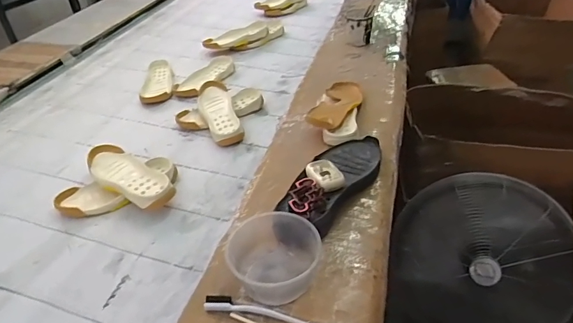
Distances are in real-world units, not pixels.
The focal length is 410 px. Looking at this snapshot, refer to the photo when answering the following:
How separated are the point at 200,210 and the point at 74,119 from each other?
1.754ft

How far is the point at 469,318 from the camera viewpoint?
1207 millimetres

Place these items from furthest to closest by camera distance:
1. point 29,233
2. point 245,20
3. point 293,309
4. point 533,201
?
point 245,20 > point 533,201 > point 29,233 > point 293,309

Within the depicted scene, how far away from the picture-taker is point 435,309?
4.077ft

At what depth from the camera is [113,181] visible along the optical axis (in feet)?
2.741

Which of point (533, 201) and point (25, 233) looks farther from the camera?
point (533, 201)

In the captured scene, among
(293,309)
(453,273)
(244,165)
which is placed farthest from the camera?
(453,273)

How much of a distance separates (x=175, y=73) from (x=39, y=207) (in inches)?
24.79

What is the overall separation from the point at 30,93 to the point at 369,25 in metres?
1.062

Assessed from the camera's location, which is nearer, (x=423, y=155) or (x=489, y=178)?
(x=489, y=178)

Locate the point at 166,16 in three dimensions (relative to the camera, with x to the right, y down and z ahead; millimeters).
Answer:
(-513, -619, 1732)

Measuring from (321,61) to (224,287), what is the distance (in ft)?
2.640

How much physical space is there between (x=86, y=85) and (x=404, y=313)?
47.55 inches

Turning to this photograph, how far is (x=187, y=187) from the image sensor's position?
0.862m

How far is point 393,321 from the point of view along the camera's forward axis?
1.241 meters

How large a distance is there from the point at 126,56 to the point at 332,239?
112.2cm

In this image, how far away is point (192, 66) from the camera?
1350 millimetres

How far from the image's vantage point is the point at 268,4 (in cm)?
170.9

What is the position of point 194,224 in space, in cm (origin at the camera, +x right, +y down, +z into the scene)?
(-17.6, 12.1, 77.9)

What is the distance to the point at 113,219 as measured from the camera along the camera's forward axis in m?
0.795

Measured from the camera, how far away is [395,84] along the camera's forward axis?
3.728 ft

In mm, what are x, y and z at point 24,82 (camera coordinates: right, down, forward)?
(-813, -246, 1261)

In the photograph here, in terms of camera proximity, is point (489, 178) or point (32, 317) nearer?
point (32, 317)
